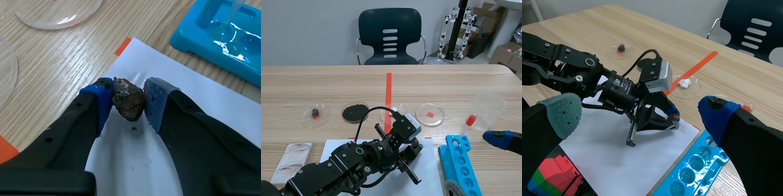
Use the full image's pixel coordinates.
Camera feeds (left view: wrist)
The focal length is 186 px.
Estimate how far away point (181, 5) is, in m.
0.16
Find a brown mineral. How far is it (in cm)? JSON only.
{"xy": [128, 103], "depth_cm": 12.6}
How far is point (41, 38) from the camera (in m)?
0.16
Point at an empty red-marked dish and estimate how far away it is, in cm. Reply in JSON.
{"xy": [30, 9], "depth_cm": 16.8}
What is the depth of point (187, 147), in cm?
9.4
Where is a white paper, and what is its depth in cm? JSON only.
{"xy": [205, 101], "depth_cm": 12.6}
